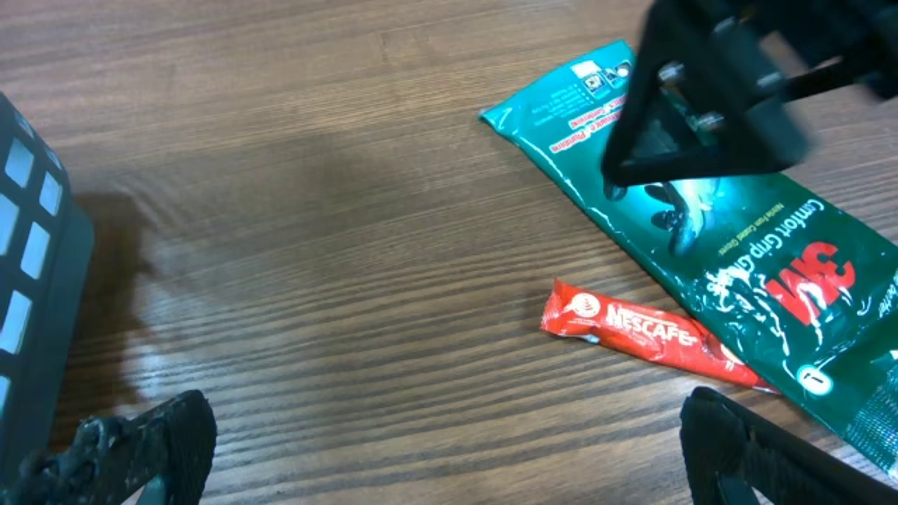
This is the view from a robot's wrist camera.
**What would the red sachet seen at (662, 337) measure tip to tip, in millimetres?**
107 mm

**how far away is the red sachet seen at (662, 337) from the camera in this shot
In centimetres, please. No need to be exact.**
24 cm

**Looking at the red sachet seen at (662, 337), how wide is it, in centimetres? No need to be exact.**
3 cm

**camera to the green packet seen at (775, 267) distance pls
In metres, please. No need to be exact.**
0.26 m

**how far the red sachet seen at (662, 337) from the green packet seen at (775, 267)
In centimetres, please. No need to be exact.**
9 cm

